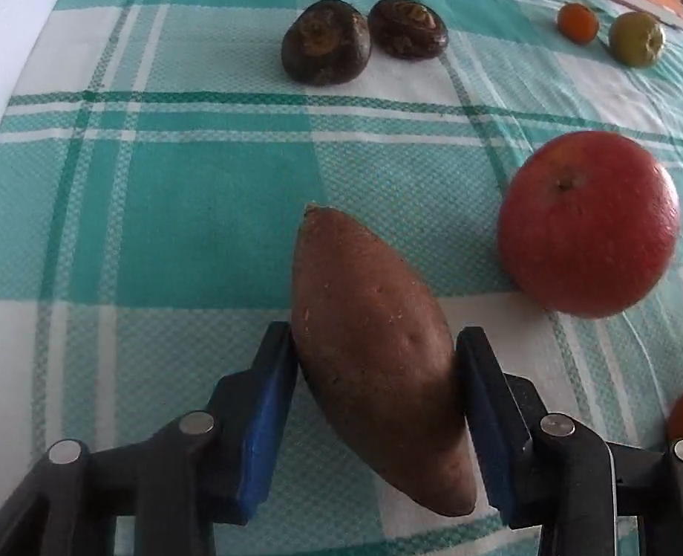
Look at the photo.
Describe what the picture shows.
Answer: A black gripper holds a sweet potato over a teal and white checked cloth, with a red apple and several smaller round items lying nearby.
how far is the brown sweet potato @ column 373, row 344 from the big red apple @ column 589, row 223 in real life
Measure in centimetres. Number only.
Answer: 7.7
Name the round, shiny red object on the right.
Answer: A red apple.
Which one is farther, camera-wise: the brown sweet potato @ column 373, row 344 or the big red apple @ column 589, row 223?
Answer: big red apple
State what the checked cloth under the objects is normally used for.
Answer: It is normally used to cover and protect a table.
